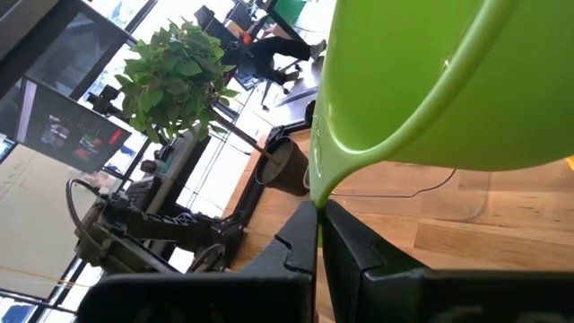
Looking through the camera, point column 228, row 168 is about 2.980 metres away.
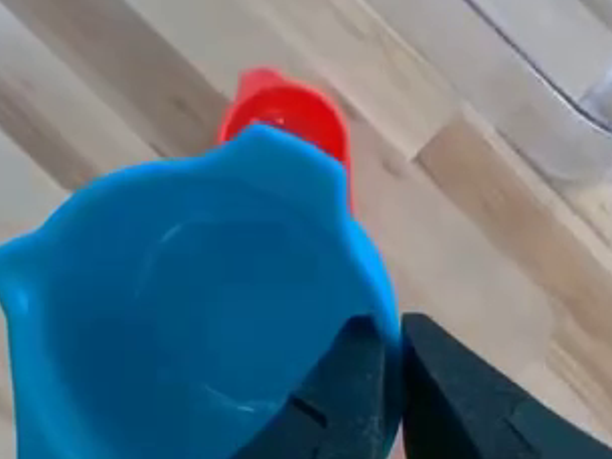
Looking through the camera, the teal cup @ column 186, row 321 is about 0.129 metres away.
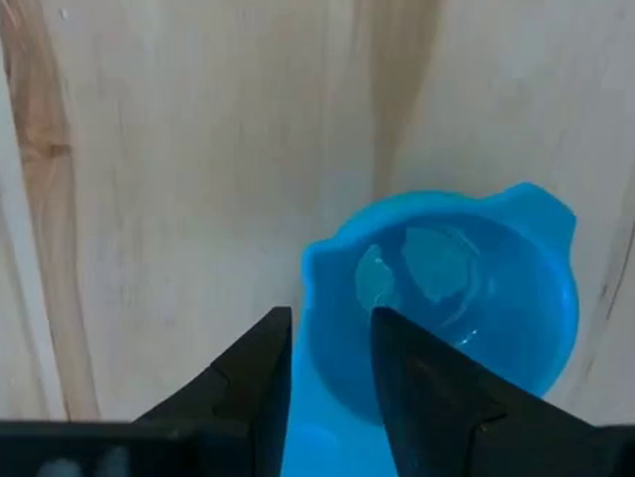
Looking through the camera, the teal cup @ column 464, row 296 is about 0.141 metres away.
